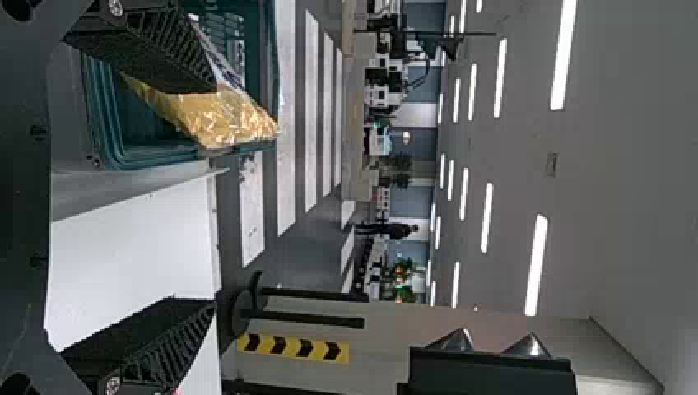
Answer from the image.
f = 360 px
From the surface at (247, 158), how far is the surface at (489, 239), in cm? 481.8
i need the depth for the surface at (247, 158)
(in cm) 255.6
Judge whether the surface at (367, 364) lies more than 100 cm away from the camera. yes
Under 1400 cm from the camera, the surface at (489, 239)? yes
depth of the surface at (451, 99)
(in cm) 1099.8
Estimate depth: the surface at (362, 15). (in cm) 627.1
